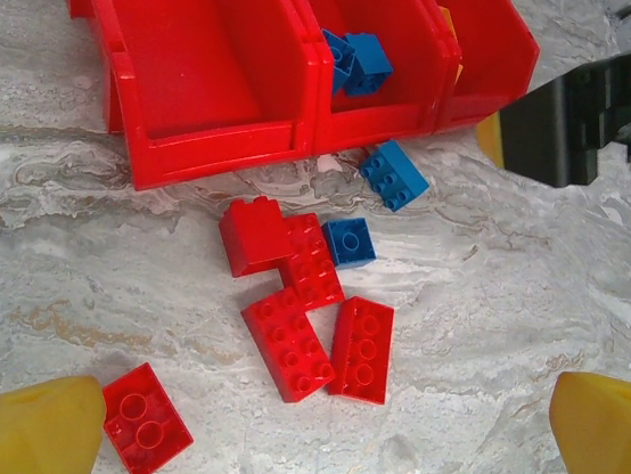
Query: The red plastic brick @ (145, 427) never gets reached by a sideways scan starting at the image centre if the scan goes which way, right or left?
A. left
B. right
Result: B
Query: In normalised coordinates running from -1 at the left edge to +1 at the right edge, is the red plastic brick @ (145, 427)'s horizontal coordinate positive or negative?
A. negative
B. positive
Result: A
